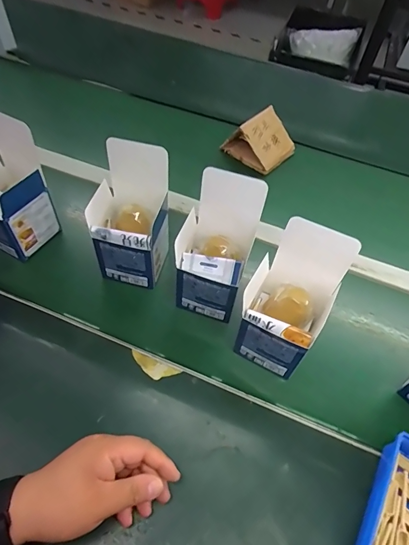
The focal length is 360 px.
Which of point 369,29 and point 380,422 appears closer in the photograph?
point 380,422

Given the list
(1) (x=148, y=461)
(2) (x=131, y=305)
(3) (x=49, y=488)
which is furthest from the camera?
(2) (x=131, y=305)

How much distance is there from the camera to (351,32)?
7.359 ft

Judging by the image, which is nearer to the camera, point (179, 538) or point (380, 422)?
point (179, 538)

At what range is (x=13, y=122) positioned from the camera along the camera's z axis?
0.491 m

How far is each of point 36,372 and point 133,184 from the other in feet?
0.905

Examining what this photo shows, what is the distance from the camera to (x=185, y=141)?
96.5cm

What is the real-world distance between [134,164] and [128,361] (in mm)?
253

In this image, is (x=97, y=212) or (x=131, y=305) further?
(x=131, y=305)

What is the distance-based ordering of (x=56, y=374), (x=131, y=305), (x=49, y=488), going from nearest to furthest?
1. (x=49, y=488)
2. (x=56, y=374)
3. (x=131, y=305)

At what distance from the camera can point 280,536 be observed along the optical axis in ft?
1.212

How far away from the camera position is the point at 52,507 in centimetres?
30.7

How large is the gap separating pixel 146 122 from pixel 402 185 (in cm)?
60.7

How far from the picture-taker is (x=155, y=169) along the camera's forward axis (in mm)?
461

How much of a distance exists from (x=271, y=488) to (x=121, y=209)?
39.4 centimetres

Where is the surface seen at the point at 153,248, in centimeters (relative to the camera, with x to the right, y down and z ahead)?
(-6.7, -3.2, 47.7)

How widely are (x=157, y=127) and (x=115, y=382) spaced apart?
0.694 metres

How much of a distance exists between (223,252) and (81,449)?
273 millimetres

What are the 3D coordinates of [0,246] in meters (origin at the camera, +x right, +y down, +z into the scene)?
(-0.292, -0.038, 0.521)

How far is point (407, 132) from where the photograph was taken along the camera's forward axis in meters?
0.831

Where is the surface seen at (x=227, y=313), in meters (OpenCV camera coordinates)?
(0.032, 0.057, 0.504)

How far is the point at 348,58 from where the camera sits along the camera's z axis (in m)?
2.301

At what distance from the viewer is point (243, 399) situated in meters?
0.447
